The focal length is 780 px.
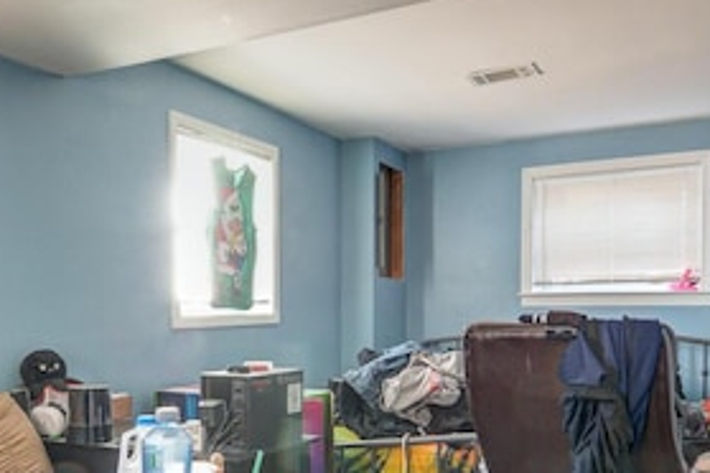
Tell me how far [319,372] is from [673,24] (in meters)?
2.72

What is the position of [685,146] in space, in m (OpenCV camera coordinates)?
(2.00, -0.52, 5.25)

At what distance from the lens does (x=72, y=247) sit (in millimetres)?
3076

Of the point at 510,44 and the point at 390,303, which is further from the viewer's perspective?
the point at 390,303

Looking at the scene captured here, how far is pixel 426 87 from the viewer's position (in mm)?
4323

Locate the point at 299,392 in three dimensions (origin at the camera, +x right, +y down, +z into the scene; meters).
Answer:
(-0.24, 0.64, 3.10)

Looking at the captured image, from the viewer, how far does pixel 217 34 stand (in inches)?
106

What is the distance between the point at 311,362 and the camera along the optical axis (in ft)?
16.0

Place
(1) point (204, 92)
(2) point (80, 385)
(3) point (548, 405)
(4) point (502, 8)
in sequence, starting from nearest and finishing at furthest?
(3) point (548, 405)
(2) point (80, 385)
(4) point (502, 8)
(1) point (204, 92)

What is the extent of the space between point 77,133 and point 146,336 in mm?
950

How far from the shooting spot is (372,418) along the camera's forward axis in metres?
3.69

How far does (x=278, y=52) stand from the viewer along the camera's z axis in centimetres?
367

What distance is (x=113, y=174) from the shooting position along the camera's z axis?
3326 mm

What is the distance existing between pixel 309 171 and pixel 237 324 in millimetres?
1255

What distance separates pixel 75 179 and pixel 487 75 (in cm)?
215

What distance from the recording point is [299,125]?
488 cm

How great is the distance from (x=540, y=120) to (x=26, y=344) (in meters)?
3.50

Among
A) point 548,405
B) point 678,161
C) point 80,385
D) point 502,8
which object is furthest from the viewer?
point 678,161

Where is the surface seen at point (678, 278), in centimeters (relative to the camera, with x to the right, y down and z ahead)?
(199, 29, 521)

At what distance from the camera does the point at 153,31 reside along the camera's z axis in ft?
8.55

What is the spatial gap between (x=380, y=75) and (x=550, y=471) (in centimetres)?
237

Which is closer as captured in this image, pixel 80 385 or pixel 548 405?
pixel 548 405

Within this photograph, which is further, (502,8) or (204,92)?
(204,92)
